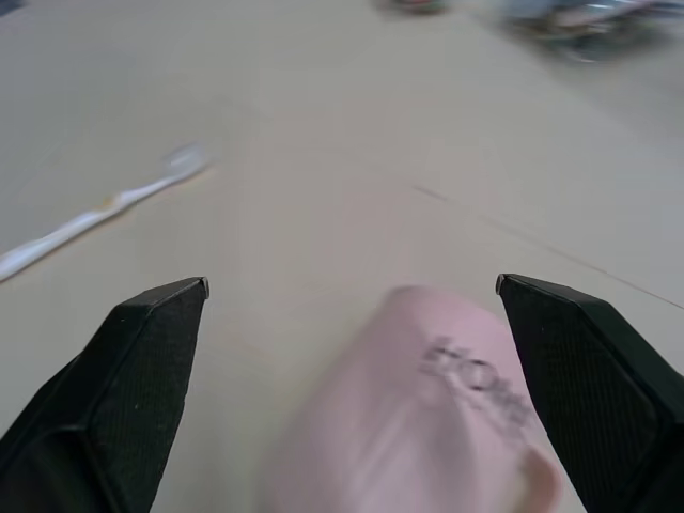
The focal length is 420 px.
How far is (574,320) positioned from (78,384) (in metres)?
0.079

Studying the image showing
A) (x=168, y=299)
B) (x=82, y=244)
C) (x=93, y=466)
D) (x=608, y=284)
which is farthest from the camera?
(x=82, y=244)

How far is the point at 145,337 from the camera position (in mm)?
70

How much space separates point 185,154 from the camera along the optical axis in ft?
1.260

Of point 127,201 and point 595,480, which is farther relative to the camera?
point 127,201

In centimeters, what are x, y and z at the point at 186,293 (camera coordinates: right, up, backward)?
(-3.2, -0.9, -9.1)

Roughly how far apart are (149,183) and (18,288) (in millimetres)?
124

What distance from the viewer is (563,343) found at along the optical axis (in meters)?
0.076

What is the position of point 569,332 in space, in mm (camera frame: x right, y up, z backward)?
(41, -14, -74)

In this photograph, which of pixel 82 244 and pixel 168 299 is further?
pixel 82 244

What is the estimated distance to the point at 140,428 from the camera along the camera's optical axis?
66 millimetres

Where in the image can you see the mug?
(428, 429)

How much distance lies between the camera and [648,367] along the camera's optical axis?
0.201 ft

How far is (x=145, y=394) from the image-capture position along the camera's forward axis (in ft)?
0.226

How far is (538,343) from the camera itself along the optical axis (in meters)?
0.085

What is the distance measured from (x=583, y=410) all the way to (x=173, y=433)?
7.3 cm

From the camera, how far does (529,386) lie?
87 mm

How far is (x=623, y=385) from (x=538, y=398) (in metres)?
0.024
